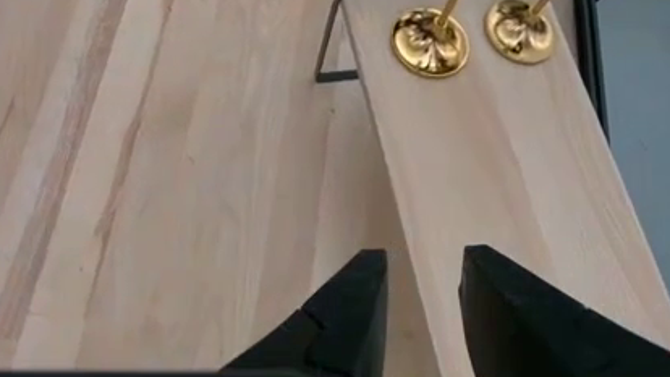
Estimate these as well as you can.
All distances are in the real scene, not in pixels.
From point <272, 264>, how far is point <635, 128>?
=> The real-world distance between point <272, 264> and point <635, 128> is approximately 157.1 cm.
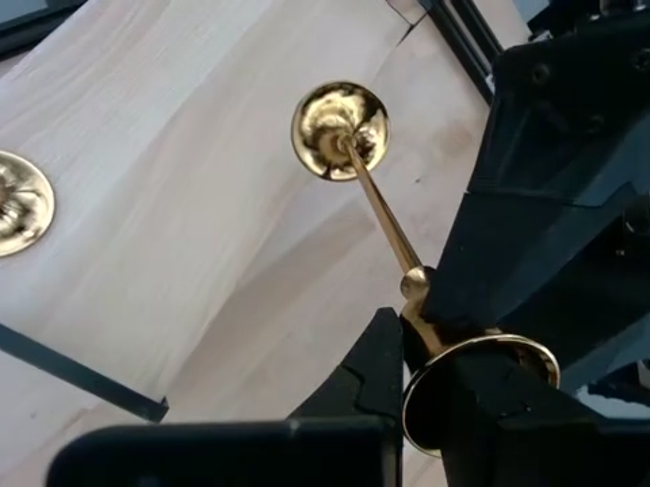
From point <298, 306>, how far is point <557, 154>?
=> The real-world distance between point <298, 306> and point <557, 154> is approximately 41.5 cm.
